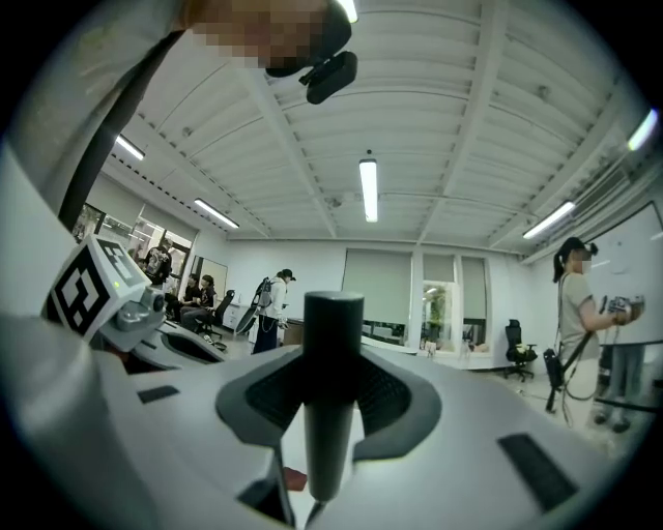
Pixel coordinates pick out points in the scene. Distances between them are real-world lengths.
How far from point (425,280) is point (305,205)? Tell me briefly.
=> The straight-line distance between point (305,205) and point (425,280) is 297 centimetres.
Of point (425,280) and point (296,241), which sits deeper in the scene? Use a full sentence.
=> Between point (425,280) and point (296,241), the one lying at greater depth is point (296,241).
quick q: point (310,254) farther from cam than point (259,164)?
=> Yes.
checking depth order, point (305,205) or point (332,260) nearer the camera? Use a full sentence.
=> In this photo, of point (305,205) and point (332,260), the one closer to the camera is point (305,205).
How far away from the viewer does point (202,241) sit? Tell me briefly.
=> Along the camera's viewing axis, point (202,241) is 373 centimetres out.
How far apart are point (202,241) and point (259,164) in real space, point to point? Tell me briefly.
=> The distance of point (202,241) from point (259,164) is about 332 centimetres.
